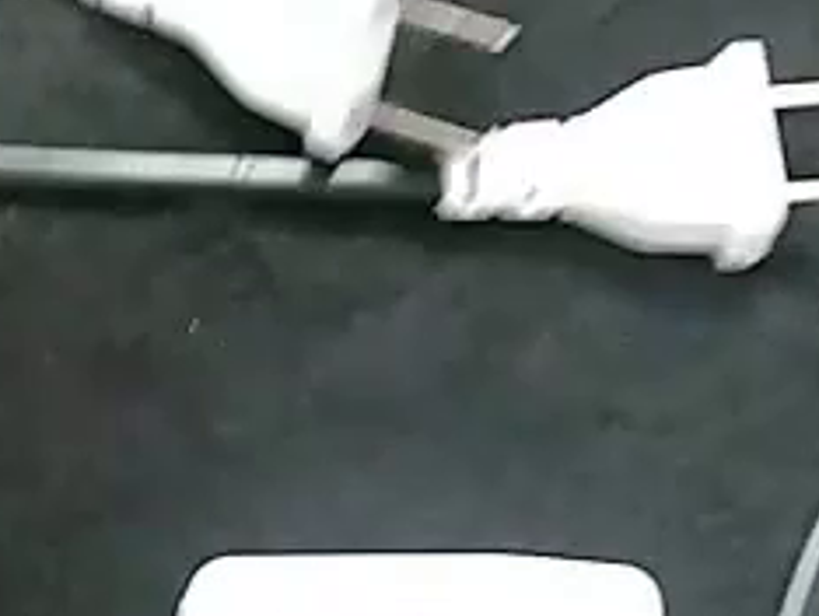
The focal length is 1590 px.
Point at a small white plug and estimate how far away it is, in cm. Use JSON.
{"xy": [670, 169], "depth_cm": 18.6}
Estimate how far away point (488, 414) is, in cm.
18.7
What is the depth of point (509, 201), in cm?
18.9
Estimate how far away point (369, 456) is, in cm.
18.5
